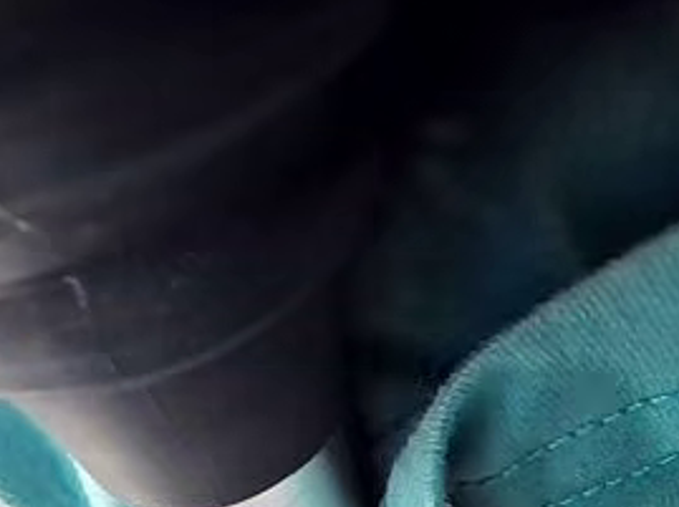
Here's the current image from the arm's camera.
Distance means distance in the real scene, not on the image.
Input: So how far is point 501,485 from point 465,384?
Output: 0.011 metres
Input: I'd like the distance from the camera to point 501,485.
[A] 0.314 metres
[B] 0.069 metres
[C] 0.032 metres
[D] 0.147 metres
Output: [B] 0.069 metres
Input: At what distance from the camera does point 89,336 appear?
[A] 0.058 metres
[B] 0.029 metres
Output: [A] 0.058 metres
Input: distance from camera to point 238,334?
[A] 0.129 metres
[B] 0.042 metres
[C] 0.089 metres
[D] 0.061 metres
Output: [D] 0.061 metres
